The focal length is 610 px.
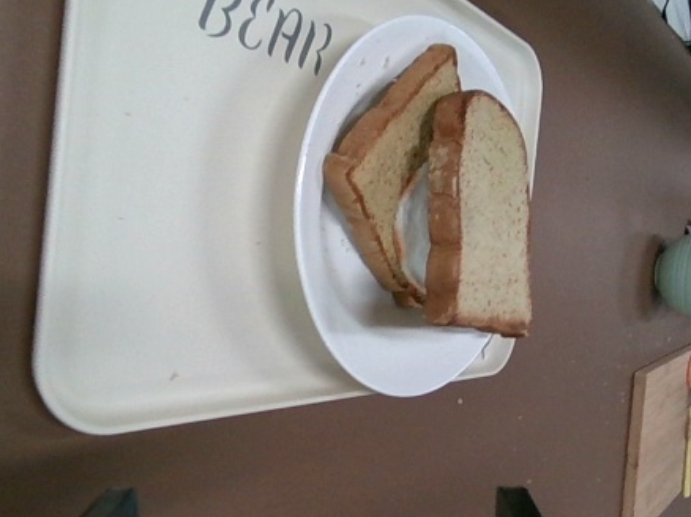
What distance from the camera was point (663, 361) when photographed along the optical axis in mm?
850

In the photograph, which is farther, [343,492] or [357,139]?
[343,492]

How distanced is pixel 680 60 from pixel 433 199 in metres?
0.676

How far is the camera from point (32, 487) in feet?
0.796

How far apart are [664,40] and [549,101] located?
1.101 ft

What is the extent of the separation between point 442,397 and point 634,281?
0.422 m

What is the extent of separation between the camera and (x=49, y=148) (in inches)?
9.35

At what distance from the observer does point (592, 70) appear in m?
0.604

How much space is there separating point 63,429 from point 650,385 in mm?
764

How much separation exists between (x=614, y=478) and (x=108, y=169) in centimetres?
74.5

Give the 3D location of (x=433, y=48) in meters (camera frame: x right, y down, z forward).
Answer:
(0.051, -0.123, 0.357)

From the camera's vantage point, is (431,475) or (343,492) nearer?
(343,492)

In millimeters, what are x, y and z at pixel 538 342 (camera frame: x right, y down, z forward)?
(182, 79, 568)

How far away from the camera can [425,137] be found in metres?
0.357

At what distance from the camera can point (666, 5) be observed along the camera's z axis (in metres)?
0.759

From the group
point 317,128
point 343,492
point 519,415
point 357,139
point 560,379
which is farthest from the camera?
point 560,379

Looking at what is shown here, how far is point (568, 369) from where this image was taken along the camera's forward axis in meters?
0.624

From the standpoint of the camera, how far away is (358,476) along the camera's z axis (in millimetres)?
392

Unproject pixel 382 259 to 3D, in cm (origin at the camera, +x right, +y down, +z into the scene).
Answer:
(2.2, 0.1, 35.5)

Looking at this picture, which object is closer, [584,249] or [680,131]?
[584,249]

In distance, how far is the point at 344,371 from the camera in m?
0.366

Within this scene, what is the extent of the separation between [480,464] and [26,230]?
404mm

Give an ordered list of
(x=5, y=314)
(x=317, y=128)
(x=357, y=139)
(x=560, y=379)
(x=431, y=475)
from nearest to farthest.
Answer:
(x=5, y=314) < (x=317, y=128) < (x=357, y=139) < (x=431, y=475) < (x=560, y=379)
